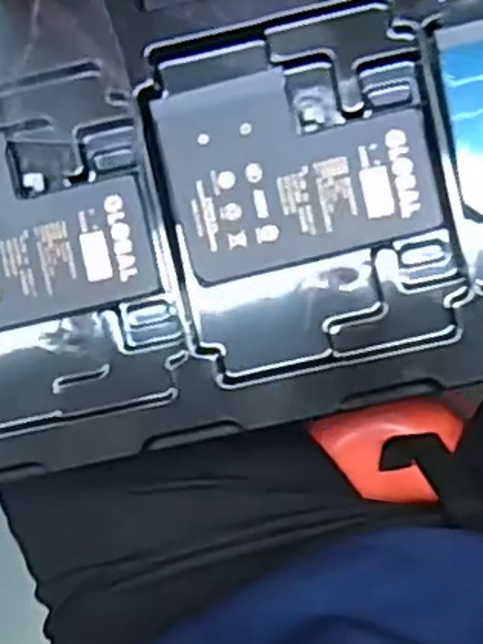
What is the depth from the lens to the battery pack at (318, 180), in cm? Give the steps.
Opposite edges: (170, 195), (425, 133)
Real size across the line of sight ~ 9.1 cm
Size in pixels = sqrt((425 - 170)**2 + (195 - 133)**2) = 262 px
Focal length ~ 880 px
Depth = focal length * real size / size in pixels = 880 * 9.1 / 262 = 30.6 cm
